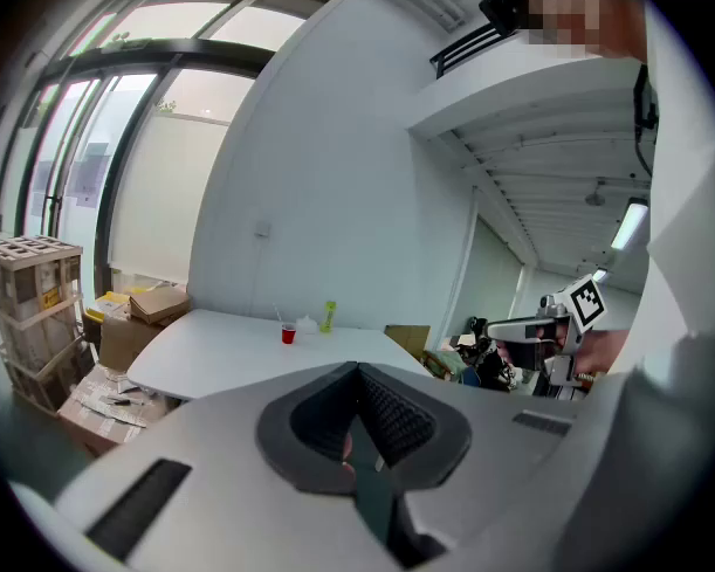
The point at (460, 215) has a depth from the camera of 165.3 cm.
The point at (339, 346) has a depth from the camera of 83.8 cm.
The point at (213, 159) has a depth from the camera of 64.5 cm.
The point at (307, 268) has a depth from the camera of 103.8 cm.
